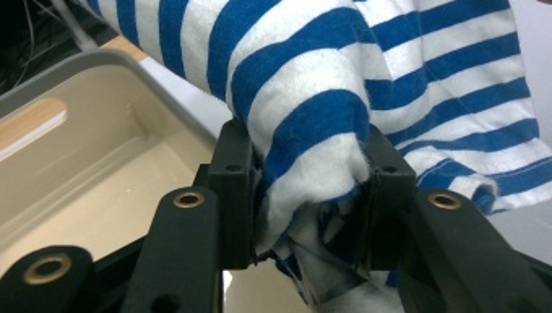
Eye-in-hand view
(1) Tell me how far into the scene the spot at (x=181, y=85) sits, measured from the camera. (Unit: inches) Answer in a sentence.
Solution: The camera is 13.5 inches from the spot at (x=181, y=85).
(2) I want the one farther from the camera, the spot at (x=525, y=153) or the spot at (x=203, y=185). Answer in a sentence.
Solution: The spot at (x=525, y=153) is further.
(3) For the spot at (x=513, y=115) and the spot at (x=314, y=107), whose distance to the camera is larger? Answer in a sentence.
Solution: I'd go with the spot at (x=513, y=115).
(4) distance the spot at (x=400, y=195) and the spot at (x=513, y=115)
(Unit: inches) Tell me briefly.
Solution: Approximately 3.3 inches.
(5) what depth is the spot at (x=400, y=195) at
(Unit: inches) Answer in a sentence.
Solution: It's 3.1 inches away.
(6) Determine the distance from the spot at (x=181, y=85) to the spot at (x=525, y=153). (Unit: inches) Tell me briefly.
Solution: ~11.5 inches
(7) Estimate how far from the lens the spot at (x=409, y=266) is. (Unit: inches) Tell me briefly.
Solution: Looks like 3.0 inches.
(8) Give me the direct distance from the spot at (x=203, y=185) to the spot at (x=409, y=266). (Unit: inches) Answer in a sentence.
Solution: They're about 2.0 inches apart.
